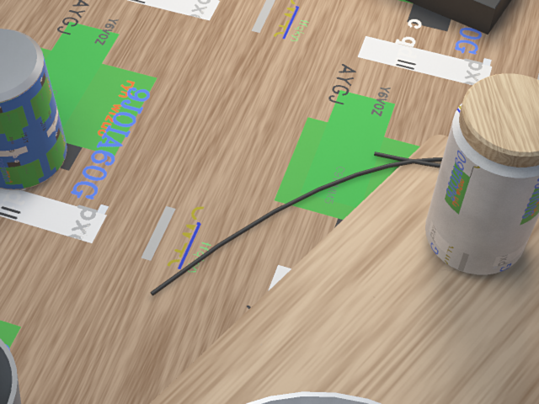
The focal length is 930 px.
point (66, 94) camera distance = 795 millimeters
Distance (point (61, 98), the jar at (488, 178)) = 380 millimeters
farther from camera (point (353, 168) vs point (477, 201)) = point (353, 168)
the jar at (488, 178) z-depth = 599 millimeters
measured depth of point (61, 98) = 793 millimeters
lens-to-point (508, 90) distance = 608 millimeters
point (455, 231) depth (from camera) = 661 millimeters
